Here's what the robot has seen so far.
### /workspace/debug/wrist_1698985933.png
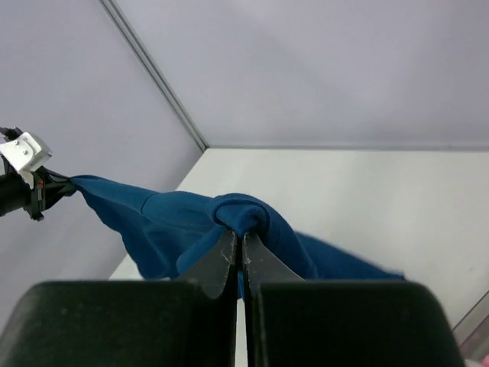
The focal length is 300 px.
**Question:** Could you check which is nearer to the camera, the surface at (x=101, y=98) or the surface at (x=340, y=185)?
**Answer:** the surface at (x=340, y=185)

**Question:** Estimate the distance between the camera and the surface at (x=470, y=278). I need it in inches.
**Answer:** 18.7 inches

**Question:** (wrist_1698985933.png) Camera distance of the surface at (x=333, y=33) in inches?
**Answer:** 24.3 inches

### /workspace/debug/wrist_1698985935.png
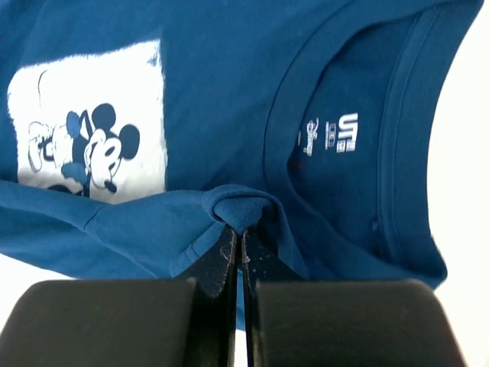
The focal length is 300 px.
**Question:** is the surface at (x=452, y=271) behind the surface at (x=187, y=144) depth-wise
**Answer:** nope

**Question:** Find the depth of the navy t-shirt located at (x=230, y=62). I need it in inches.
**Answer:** 8.2 inches

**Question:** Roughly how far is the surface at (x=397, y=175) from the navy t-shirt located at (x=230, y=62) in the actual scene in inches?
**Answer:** 5.2 inches

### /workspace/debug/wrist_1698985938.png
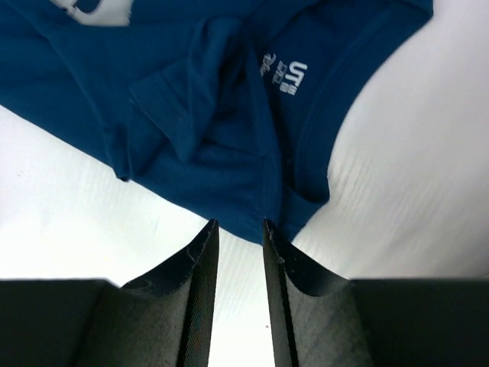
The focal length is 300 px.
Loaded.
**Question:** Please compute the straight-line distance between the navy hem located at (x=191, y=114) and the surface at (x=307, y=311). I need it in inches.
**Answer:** 6.7 inches

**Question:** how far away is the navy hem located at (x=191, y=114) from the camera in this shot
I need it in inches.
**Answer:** 7.8 inches

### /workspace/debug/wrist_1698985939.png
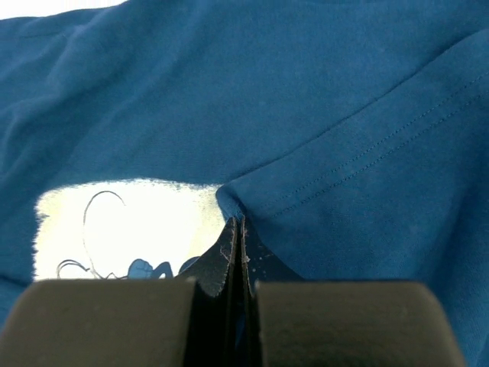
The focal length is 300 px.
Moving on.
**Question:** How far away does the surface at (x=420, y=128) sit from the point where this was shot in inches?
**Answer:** 5.4 inches

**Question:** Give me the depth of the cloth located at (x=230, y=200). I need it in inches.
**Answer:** 6.1 inches

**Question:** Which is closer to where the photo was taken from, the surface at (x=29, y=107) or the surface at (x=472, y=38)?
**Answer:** the surface at (x=472, y=38)

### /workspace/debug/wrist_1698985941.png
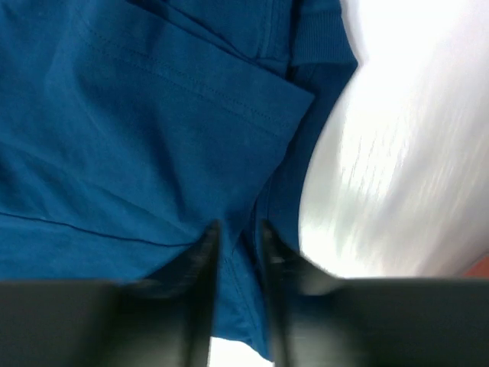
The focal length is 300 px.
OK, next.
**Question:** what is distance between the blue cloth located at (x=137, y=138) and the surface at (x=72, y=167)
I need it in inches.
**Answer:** 2.2 inches

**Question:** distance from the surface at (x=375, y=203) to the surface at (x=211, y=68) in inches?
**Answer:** 4.3 inches

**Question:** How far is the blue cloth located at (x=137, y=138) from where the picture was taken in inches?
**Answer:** 6.1 inches

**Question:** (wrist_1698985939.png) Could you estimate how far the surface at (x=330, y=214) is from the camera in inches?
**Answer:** 5.7 inches

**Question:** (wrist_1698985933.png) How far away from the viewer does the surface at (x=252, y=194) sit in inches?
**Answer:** 33.0 inches

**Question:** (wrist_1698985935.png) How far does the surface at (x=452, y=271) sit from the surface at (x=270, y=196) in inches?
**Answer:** 4.4 inches

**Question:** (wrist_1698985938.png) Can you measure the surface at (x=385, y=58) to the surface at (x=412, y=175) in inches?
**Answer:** 3.2 inches

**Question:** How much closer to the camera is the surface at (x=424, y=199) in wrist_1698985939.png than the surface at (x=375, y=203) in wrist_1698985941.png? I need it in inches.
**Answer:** 0.8 inches

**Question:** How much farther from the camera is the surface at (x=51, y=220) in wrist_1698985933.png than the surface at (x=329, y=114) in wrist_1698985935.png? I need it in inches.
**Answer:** 23.4 inches

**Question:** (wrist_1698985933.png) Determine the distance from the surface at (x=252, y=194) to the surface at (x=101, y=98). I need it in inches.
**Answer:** 20.2 inches

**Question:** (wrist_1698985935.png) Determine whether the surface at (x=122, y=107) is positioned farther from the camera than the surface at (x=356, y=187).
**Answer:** yep

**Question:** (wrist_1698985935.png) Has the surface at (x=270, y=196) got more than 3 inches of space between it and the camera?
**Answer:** yep

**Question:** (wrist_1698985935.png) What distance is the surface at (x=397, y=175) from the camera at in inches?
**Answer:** 6.8 inches

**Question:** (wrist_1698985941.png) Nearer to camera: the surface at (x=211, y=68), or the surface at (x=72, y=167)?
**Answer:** the surface at (x=211, y=68)

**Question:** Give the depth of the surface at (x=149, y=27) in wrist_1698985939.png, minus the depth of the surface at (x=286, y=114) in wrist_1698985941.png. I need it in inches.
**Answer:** 0.9 inches

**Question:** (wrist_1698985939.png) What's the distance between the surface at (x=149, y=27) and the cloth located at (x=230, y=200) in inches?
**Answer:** 4.3 inches

